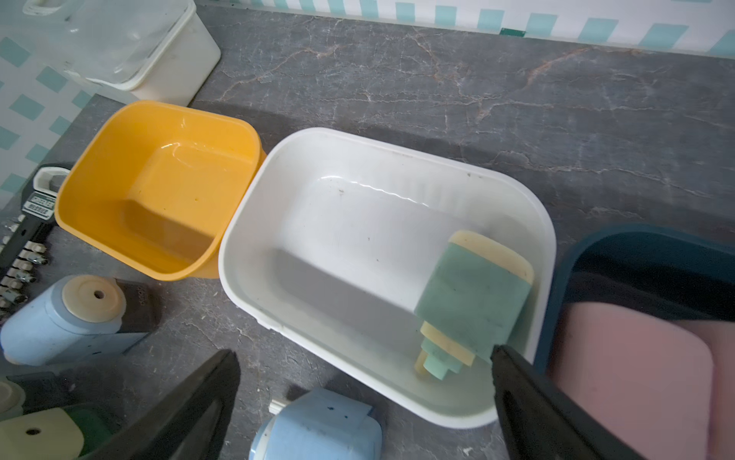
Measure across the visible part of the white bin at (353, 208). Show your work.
Actual span ≈ 16.8 cm
Opposite edges: (337, 367), (455, 161)
Apparent span = √((455 − 337)² + (367 − 161)²) = 237 px
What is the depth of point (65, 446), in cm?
22.1
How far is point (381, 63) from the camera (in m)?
0.350
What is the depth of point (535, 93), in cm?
28.6
